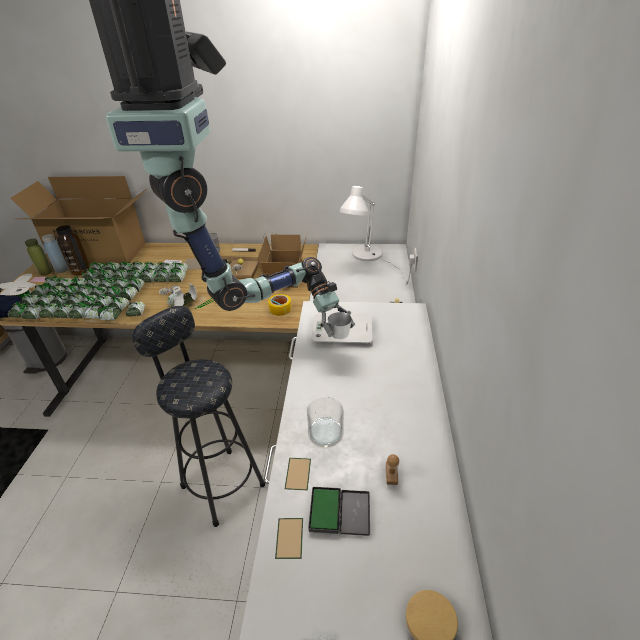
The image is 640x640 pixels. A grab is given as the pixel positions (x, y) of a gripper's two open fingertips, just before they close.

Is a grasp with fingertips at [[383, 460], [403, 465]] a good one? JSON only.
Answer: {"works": true}

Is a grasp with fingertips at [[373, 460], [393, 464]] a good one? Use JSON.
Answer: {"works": false, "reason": "finger_hits_object"}

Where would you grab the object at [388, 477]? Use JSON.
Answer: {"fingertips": [[382, 464], [402, 466]]}

